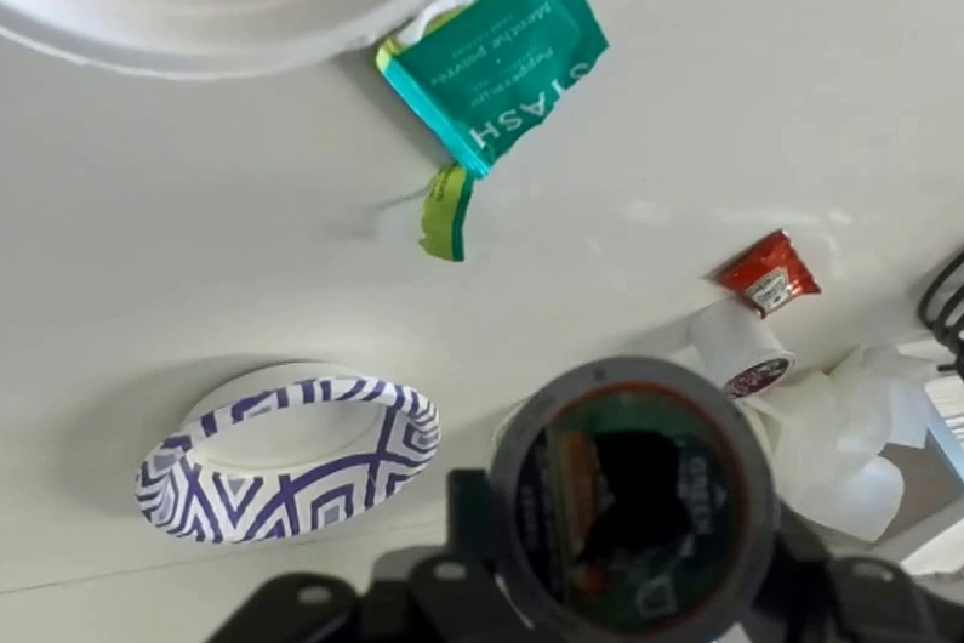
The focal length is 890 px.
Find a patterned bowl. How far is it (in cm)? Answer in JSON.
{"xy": [306, 441], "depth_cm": 46.3}
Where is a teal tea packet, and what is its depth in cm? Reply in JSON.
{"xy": [495, 62], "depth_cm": 28.7}
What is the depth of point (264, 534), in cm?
48.1
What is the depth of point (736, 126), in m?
0.363
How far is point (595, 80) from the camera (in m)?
0.317
